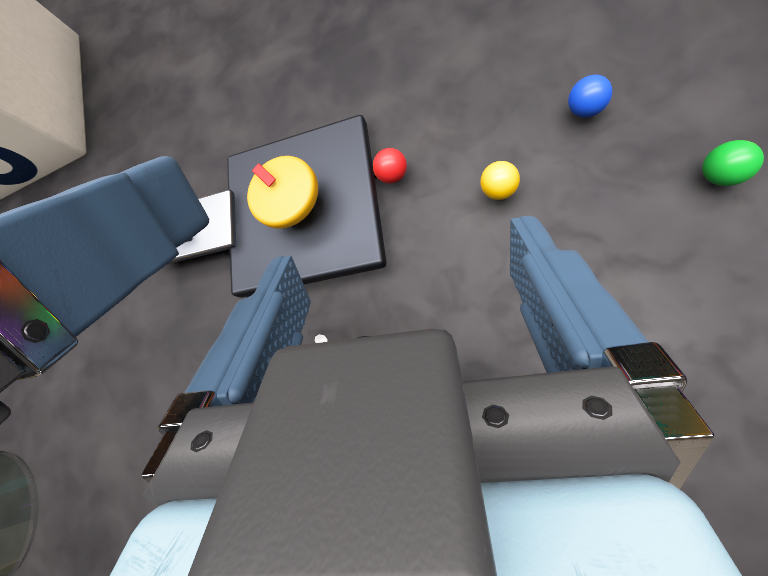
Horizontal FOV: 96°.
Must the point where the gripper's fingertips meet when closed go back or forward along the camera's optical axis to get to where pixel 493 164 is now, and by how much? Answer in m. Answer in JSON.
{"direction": "forward", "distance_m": 0.077}

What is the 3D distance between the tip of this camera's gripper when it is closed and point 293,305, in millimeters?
51

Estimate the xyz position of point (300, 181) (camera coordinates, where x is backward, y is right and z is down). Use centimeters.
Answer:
(-25.1, -6.0, -7.7)

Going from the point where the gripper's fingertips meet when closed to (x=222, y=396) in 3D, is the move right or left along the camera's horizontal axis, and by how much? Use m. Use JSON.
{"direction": "left", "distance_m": 0.053}

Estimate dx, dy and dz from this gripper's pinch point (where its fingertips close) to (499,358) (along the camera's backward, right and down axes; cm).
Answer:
(-7.3, 6.9, 5.8)

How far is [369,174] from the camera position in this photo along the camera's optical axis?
268 millimetres

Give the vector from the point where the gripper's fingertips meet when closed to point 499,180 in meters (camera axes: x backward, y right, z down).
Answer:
(-0.072, 0.068, -0.060)

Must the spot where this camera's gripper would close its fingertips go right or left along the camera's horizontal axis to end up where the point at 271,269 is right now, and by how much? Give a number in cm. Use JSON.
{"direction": "left", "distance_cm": 5.6}

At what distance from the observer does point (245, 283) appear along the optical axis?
0.910ft

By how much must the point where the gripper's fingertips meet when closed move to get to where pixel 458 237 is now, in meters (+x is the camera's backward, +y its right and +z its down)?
(-0.096, 0.047, -0.026)

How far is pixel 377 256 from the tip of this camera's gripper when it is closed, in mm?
96

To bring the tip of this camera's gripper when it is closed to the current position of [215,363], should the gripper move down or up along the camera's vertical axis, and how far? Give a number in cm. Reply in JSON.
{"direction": "down", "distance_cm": 3.4}

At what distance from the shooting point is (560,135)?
0.249 metres

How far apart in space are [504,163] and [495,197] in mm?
22

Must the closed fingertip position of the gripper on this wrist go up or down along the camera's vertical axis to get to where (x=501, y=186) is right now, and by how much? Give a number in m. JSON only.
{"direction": "up", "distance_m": 0.056}

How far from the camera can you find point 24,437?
12.77 inches

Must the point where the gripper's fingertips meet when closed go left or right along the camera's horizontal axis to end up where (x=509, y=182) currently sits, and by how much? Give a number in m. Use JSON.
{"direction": "right", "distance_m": 0.075}

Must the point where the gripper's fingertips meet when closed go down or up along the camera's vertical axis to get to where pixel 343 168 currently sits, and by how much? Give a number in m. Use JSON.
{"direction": "up", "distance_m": 0.083}

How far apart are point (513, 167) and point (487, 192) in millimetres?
22

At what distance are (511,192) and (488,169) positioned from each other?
2.2cm
